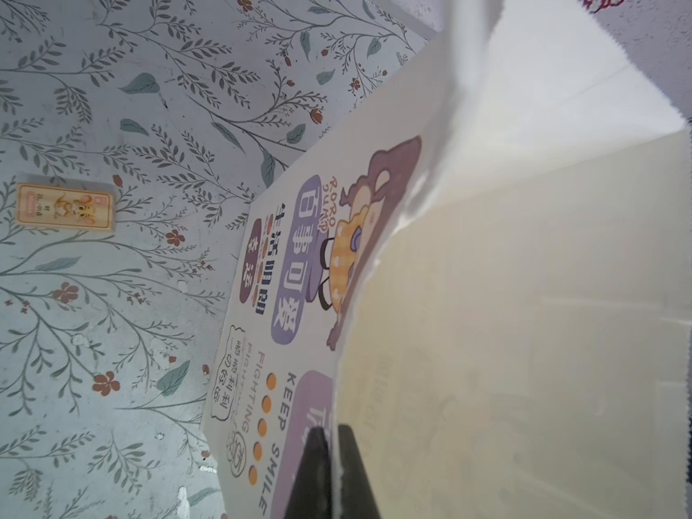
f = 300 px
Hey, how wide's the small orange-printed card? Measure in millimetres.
29 mm.
